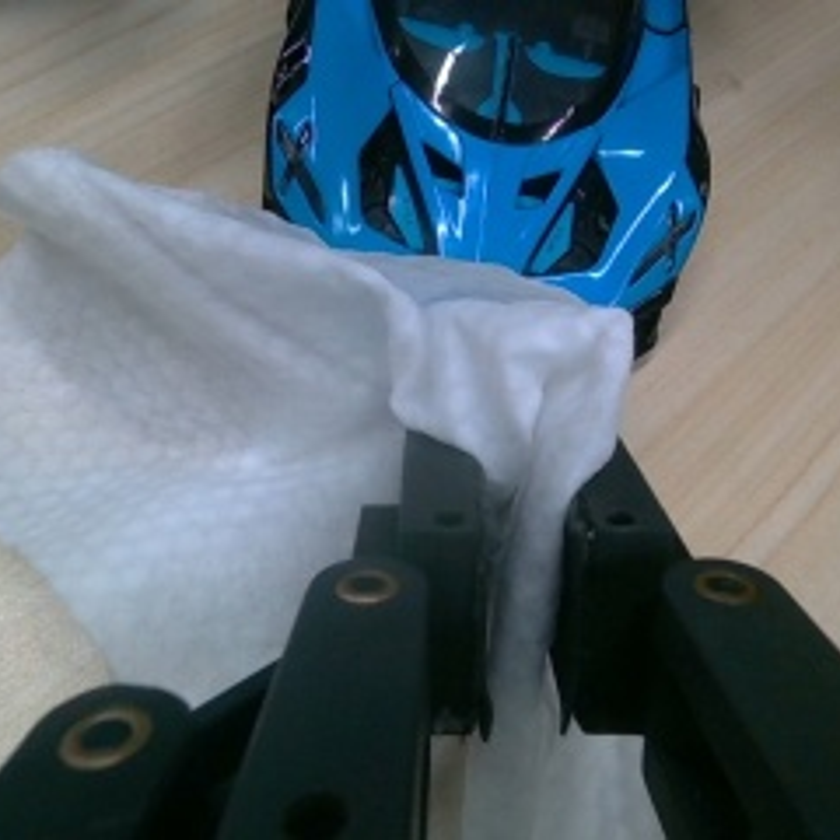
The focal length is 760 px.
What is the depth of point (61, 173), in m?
0.09
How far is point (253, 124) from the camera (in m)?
0.13
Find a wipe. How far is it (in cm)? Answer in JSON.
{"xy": [166, 390], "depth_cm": 9.4}
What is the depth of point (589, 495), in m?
0.07
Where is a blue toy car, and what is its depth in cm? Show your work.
Position in the image: (484, 131)
Opposite edges: (264, 176), (708, 176)
Apparent span = 708 - 264 = 444 px
Actual span ≈ 6.5 cm
Depth = focal length * actual span / apparent span = 760 * 6.5 / 444 = 11.1 cm
